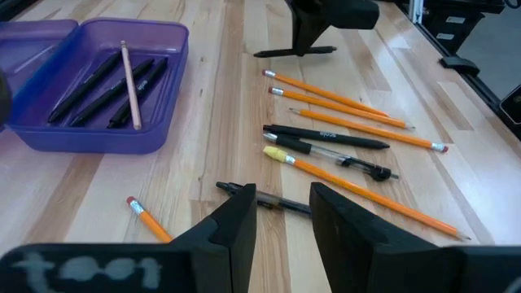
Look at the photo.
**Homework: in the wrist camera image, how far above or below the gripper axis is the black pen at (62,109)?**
Looks like 0.001 m up.

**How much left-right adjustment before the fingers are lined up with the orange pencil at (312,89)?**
0.056 m to the right.

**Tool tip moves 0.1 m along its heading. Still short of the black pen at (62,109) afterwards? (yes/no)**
yes

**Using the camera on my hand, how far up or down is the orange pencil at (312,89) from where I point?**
0.010 m up relative to the gripper axis.

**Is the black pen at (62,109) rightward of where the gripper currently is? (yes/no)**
no

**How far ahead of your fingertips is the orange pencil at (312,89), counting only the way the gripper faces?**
0.266 m in the pointing direction.

